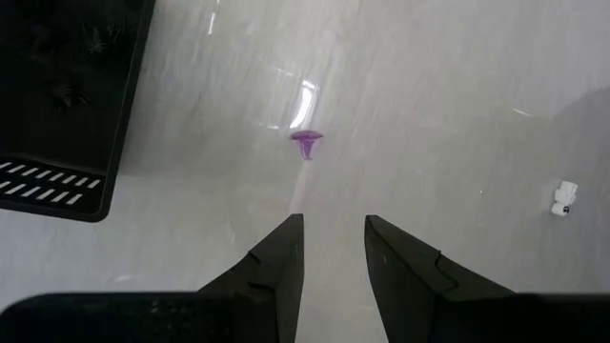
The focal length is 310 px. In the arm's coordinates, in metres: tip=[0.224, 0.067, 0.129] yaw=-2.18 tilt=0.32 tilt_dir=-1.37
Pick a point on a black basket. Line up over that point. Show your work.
Black basket: at (60, 87)
Going straight down, the gripper lands at: (282, 178)
Gap right in the image: about -0.142 m
Gap up in the image: about 0.063 m
Image right, in the arm's axes = (cos(yaw), sin(yaw)) = (cos(-2.18), sin(-2.18)) = (-0.572, -0.820)
Image up, in the arm's axes = (-sin(yaw), cos(yaw)) = (0.820, -0.572)
Move = gap right * image right + gap up * image up = -0.142 * (-0.572, -0.820) + 0.063 * (0.820, -0.572) = (0.133, 0.080) m
Goal = tip + move = (0.224, 0.067) + (0.133, 0.080) = (0.357, 0.147) m
Length of the move = sqrt(0.133^2 + 0.080^2) = 0.155 m
Lined up before the move (within 0.02 m)? 0.155 >= 0.02, so no
